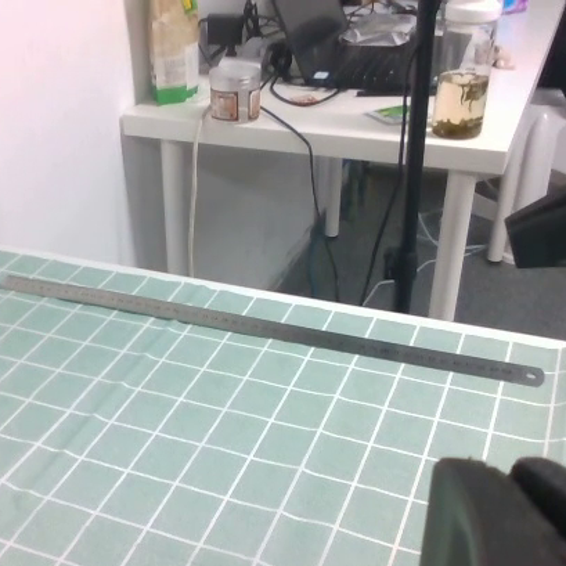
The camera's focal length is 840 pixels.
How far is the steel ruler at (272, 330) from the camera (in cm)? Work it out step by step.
Physical span ≈ 52.5 cm
Edges: (1, 281), (543, 379)
Span in the image = sqrt((543 - 1)^2 + (379 - 281)^2) = 551 px
Distance from the camera = focal length * physical span / span in the image = 840 * 52.5 / 551 = 80.0 cm
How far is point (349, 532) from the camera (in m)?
0.559
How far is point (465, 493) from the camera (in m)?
0.098
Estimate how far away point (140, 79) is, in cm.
143.1
